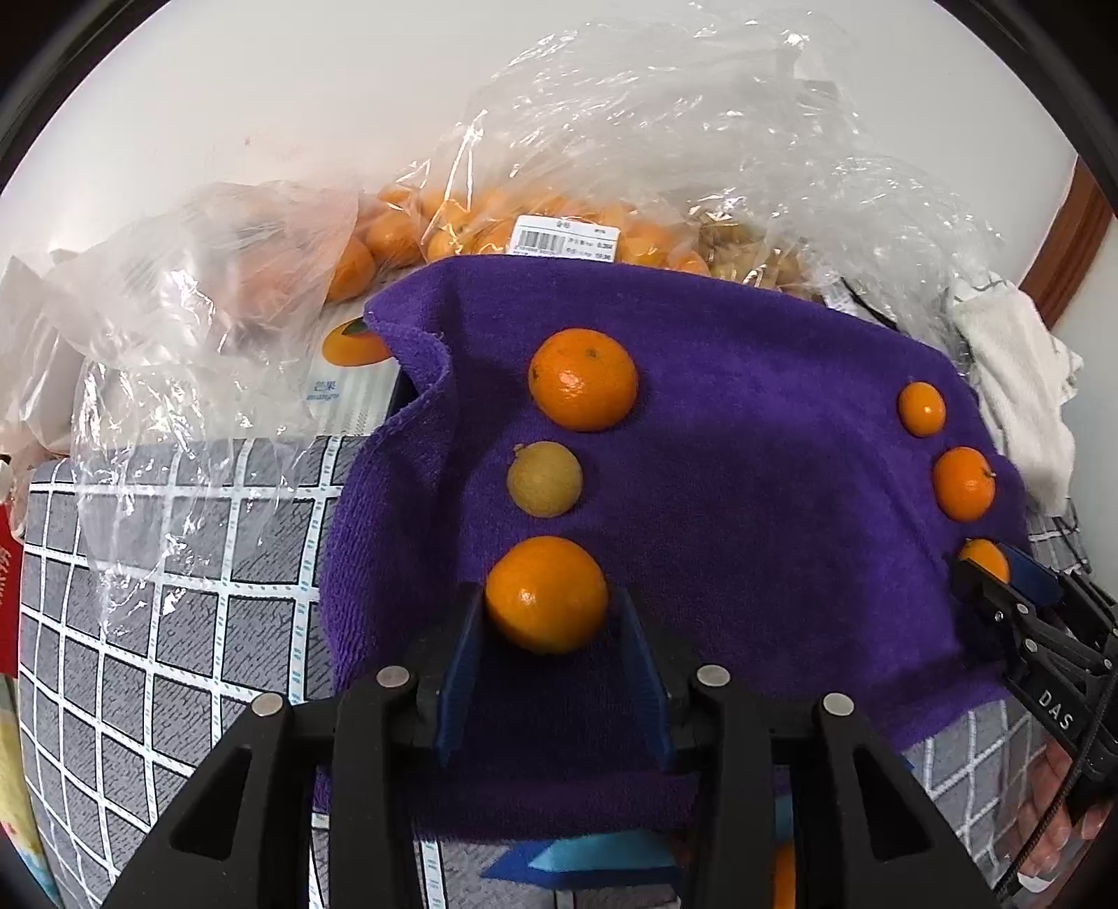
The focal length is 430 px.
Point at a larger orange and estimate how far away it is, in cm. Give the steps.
Position in the image: (545, 594)
Edges: (506, 554), (590, 638)
Span in the image = sqrt((590 - 506)**2 + (638 - 554)**2) = 119 px
Physical span ~ 3.2 cm
Distance = focal length * physical span / span in the image = 430 * 3.2 / 119 = 11.6 cm
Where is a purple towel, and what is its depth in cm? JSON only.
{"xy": [762, 487], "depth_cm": 16.3}
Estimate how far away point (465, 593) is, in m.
0.11
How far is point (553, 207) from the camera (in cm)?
20.9
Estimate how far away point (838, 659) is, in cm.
12.9
